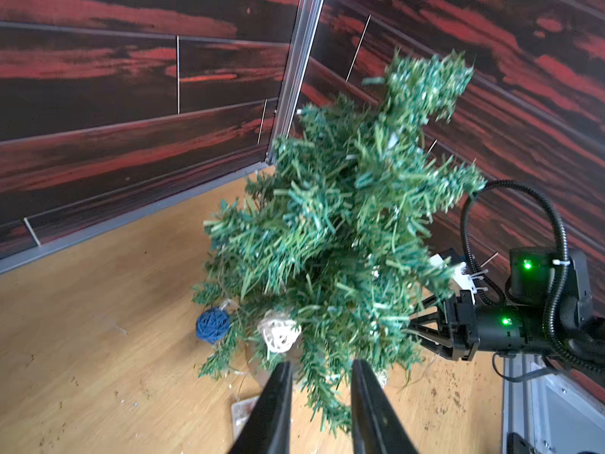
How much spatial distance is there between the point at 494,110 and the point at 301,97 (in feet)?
1.34

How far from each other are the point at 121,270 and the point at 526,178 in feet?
2.25

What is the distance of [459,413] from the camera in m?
0.41

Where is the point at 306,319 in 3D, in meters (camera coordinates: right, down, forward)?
(0.004, 0.062, 0.181)

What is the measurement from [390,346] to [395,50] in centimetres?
50.9

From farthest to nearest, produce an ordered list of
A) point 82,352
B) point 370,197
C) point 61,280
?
1. point 61,280
2. point 82,352
3. point 370,197

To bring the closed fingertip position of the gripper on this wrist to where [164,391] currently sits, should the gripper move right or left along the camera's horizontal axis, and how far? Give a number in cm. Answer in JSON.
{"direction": "left", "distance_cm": 17.5}

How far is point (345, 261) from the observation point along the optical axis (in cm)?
17.4

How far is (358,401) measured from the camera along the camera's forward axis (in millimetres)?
68

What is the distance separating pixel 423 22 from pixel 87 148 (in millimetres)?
559

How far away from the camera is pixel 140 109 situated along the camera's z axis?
0.40 metres

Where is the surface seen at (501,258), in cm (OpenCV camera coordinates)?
(41.3, 6.2, 50.0)

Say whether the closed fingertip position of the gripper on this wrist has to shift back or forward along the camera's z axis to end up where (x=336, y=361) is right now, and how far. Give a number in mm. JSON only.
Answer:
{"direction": "forward", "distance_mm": 81}

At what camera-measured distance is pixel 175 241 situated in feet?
1.54

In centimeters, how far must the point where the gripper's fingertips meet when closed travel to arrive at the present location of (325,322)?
7.7

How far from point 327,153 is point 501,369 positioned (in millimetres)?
592

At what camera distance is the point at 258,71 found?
1.763 ft

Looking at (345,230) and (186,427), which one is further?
(186,427)

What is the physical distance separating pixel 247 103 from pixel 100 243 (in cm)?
37.2

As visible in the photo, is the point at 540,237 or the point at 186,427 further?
the point at 540,237

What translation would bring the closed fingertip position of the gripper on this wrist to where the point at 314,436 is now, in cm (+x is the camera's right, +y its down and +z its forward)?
(1.1, 20.8, 23.8)

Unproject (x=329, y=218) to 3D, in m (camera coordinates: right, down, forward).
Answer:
(0.020, -0.006, 0.177)

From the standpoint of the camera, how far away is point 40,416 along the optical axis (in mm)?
281

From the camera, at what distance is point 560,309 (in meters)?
0.25

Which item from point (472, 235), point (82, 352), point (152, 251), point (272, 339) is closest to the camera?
point (272, 339)

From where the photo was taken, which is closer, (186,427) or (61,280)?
(186,427)

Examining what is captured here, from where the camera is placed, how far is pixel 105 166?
1.346 feet
